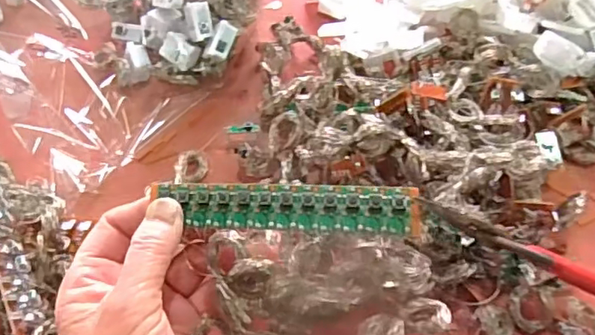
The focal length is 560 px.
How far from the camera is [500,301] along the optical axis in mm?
330

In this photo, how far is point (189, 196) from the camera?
0.877 feet

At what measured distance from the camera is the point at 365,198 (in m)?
0.26

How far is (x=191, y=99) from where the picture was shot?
405mm

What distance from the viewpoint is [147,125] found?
1.283ft

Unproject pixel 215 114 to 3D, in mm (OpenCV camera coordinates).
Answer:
(-61, -39, 398)

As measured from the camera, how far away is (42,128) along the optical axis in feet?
1.19

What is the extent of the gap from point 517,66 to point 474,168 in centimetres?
10.3

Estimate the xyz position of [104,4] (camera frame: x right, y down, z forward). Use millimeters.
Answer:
(-156, -132, 425)

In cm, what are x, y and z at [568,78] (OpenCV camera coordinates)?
(18.0, -6.1, 39.5)

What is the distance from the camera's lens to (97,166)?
14.37 inches

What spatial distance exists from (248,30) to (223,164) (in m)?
0.11

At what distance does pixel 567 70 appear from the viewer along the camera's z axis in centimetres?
39.2

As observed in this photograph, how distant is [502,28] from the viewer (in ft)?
1.34

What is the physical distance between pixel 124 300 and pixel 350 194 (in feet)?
0.36

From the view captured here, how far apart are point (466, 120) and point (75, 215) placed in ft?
0.82
